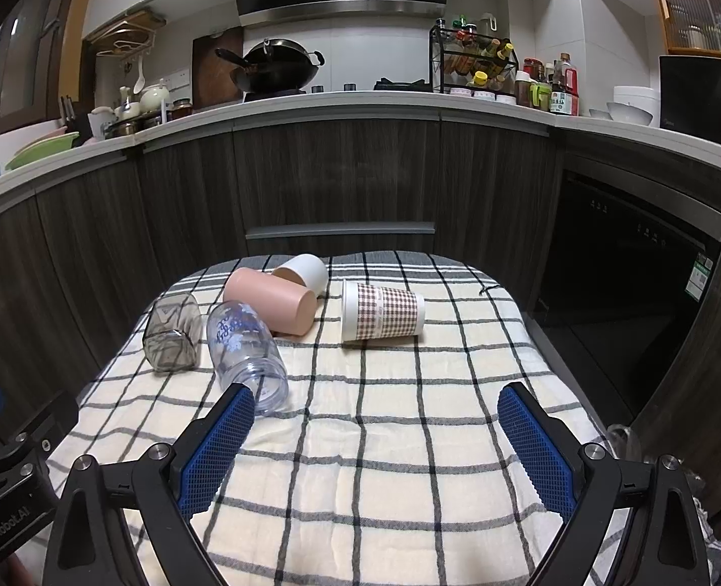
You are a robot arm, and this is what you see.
how far point x=216, y=396 from point x=510, y=546
Give it in cm. 29.8 cm.
What's the distance to point x=444, y=171 from the camera position? Give it in cm. 81.3 cm.
What's the depth to point x=134, y=225? Give it in cm. 81.1 cm.
I want the one farther from the camera, point x=510, y=546 or point x=227, y=167. Point x=227, y=167.
What's the depth of point x=429, y=199 in this frame? Give it in cm. 85.7 cm.
